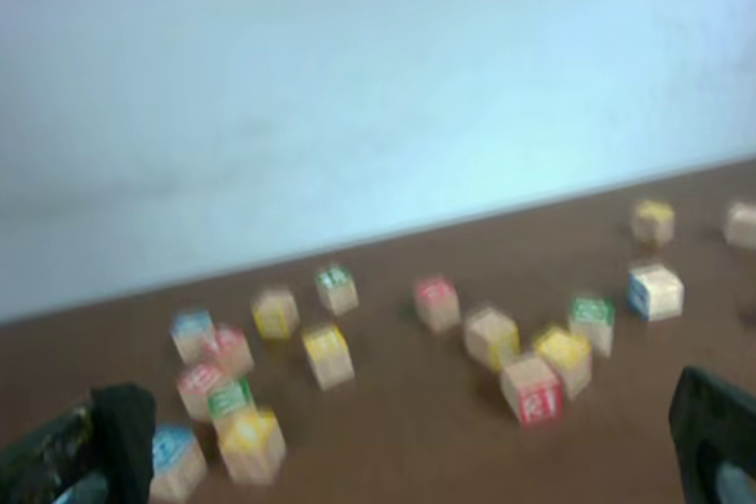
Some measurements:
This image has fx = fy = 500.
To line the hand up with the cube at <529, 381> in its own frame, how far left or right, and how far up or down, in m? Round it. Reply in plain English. The alignment correction needed for the cube at <529, 381> in the tool frame is 0.09 metres right and 0.17 metres down.
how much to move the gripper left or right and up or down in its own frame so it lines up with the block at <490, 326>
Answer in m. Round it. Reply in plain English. To center the block at <490, 326> on the tool axis, the gripper moves 0.08 metres right and 0.17 metres down.
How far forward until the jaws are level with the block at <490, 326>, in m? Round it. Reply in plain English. In the gripper's forward direction, the gap from the tips to the block at <490, 326> measures 0.26 metres.
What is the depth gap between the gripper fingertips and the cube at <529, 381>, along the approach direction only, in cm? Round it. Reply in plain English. The forward distance from the fingertips along the approach axis to the cube at <529, 381> is 19 centimetres.
